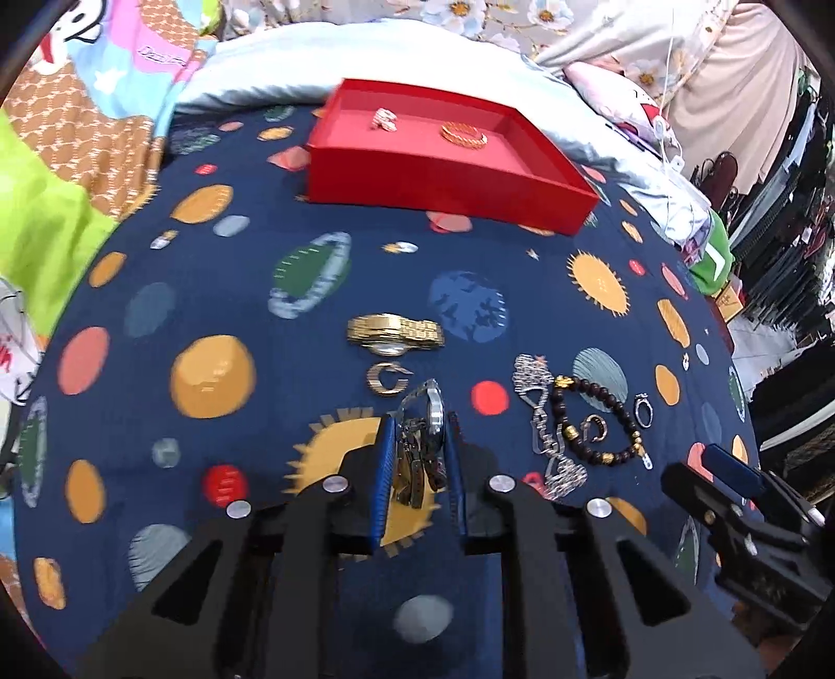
Is the gold watch found to the left or right of the red tray near (517,180) in this wrist-cam image?
Options: left | right
Answer:
left
Starting at the red tray near (517,180) in the picture, would you move down or up to reach the gold watch?
Options: up | down
Answer:
down
Is the gold watch too wide for a 3.3 centimeters grip?
Options: Yes | No
Answer:
No
